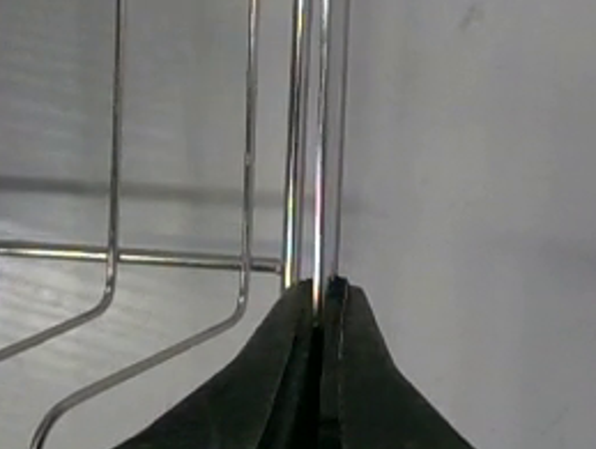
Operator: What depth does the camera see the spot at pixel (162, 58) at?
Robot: Approximately 226 millimetres
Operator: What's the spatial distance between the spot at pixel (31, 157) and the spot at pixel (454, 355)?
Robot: Approximately 120 millimetres
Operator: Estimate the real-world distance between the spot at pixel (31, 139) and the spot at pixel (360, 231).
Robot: Approximately 87 millimetres
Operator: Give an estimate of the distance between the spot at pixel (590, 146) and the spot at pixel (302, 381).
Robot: Approximately 140 millimetres
